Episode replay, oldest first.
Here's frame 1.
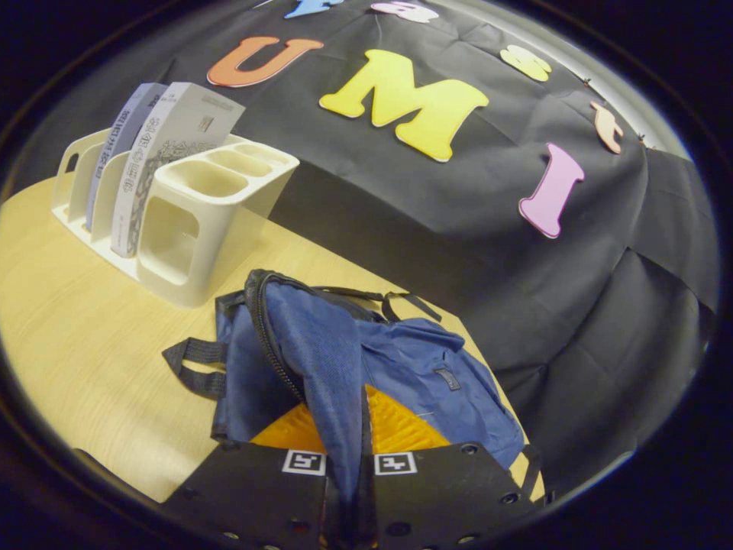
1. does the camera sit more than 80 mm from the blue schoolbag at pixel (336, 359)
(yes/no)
yes
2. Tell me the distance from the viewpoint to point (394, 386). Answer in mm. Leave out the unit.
233
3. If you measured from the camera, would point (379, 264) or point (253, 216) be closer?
point (253, 216)
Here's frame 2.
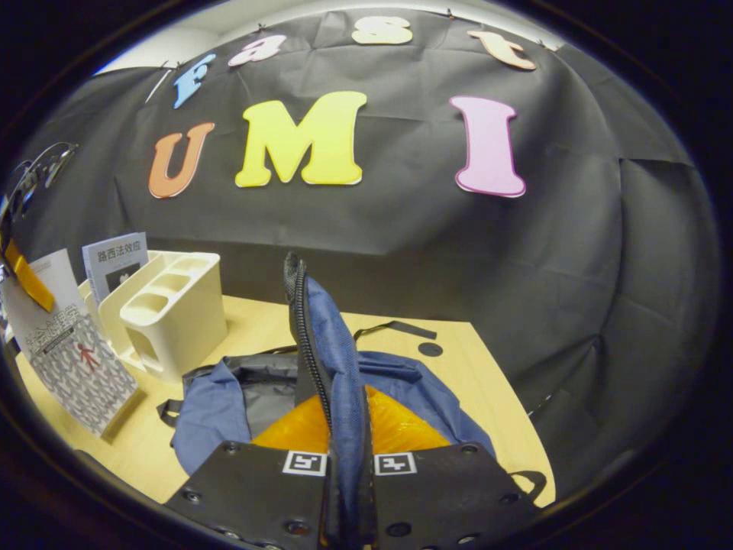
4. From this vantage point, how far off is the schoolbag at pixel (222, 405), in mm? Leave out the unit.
252
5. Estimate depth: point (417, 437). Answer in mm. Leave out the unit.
80
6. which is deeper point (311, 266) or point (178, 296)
point (311, 266)
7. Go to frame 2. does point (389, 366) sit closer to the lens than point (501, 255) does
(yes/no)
yes
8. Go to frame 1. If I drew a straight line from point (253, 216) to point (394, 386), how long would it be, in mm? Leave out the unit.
278
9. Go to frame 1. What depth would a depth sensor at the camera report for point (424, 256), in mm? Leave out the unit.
620
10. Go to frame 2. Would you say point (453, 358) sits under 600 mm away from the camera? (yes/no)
yes
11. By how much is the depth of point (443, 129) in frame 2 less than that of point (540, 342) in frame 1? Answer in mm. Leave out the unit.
185
